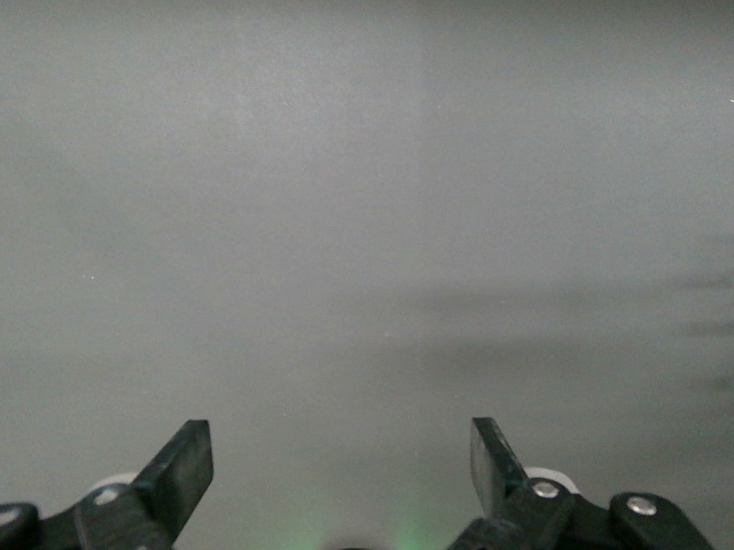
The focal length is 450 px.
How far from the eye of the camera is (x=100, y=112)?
0.525 metres

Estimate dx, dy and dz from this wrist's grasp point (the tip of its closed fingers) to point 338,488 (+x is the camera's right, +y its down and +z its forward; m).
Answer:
(-0.036, 0.242, 0.479)

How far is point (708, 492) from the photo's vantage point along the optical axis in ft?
2.101

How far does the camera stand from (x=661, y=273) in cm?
56.8

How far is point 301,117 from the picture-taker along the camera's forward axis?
52.6cm

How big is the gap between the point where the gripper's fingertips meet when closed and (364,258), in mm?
410

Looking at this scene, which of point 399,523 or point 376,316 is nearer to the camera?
point 376,316

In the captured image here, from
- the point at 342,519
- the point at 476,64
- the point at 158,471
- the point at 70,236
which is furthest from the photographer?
the point at 342,519

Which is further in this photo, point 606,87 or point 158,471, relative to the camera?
point 606,87

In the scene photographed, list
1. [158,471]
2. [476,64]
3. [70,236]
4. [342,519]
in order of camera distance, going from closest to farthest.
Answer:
1. [158,471]
2. [476,64]
3. [70,236]
4. [342,519]

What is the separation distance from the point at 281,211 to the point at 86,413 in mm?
399

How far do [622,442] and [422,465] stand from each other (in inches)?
11.19

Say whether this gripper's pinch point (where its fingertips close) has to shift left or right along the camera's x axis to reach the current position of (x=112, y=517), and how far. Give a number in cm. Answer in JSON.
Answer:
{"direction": "left", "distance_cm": 4.6}

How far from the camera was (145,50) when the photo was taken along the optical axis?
51.0 cm

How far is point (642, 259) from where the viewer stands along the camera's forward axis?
564 millimetres

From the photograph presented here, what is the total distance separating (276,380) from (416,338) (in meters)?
0.198

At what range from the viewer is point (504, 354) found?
594 mm

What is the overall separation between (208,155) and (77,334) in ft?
0.987

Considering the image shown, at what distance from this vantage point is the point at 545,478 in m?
0.110

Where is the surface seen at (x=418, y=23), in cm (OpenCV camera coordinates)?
(5.4, -29.2, 50.3)

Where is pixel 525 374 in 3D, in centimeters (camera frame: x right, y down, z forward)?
(21.0, 12.8, 60.0)

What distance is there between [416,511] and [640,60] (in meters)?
0.660

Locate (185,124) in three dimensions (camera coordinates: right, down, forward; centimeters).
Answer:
(-22.2, -18.6, 52.8)

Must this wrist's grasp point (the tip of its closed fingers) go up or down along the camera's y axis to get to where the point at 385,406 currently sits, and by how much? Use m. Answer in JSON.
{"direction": "down", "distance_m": 0.112}

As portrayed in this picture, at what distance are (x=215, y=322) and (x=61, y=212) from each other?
0.233m

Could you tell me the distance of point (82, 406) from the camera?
2.009 ft

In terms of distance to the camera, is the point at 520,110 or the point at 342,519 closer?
the point at 520,110
